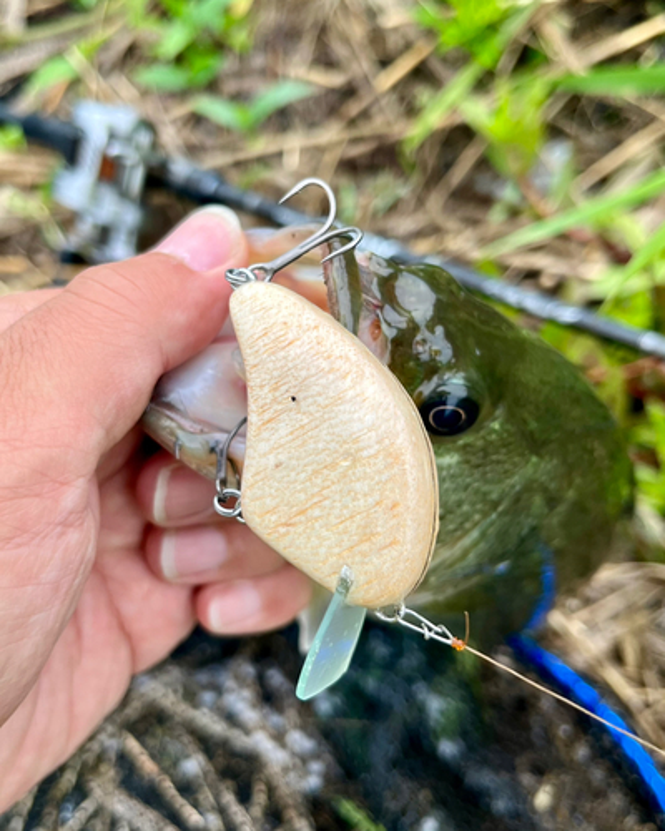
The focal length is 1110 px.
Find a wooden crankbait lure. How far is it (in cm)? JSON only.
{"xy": [326, 454], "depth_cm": 19.1}
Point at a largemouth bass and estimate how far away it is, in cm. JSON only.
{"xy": [476, 429], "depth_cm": 22.7}
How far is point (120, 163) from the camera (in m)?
0.317
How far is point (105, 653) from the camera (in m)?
0.269
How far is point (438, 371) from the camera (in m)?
0.211
